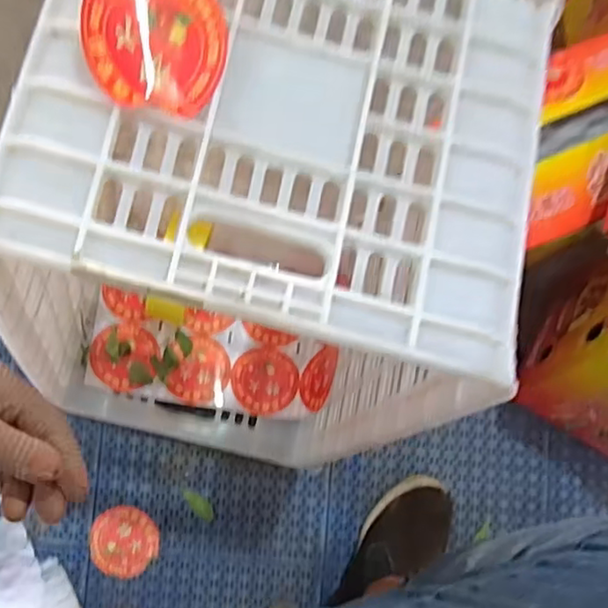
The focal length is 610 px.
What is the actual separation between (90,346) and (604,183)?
2.000ft

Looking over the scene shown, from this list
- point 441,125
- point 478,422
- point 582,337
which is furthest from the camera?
point 478,422

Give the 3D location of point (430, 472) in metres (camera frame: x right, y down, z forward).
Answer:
(0.169, 0.237, 0.851)

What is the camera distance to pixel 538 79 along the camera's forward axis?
1.544ft

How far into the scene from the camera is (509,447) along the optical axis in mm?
893

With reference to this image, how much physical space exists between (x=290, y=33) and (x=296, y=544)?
584mm

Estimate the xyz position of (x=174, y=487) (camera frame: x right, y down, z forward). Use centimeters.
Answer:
(-16.8, 24.2, 75.3)

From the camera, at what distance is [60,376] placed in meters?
0.708

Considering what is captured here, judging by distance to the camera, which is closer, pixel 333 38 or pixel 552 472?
pixel 333 38

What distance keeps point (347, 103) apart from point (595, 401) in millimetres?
562

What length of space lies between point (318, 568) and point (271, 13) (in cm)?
62.1

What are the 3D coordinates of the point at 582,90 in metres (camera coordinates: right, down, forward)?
(0.288, -0.212, 0.801)

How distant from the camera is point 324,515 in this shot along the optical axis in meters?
0.792

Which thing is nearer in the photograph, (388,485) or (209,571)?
(209,571)

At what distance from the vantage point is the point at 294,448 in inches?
30.79

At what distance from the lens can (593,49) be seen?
2.766 ft

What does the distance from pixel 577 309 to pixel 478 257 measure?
0.514 m

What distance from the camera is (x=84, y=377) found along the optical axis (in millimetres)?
749

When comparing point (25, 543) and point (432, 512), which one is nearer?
point (25, 543)

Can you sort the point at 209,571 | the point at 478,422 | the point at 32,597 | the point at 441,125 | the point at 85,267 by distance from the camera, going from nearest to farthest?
the point at 85,267, the point at 441,125, the point at 32,597, the point at 209,571, the point at 478,422

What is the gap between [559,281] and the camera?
3.148ft

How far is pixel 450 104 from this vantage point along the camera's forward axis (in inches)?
17.47

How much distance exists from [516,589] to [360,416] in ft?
0.791
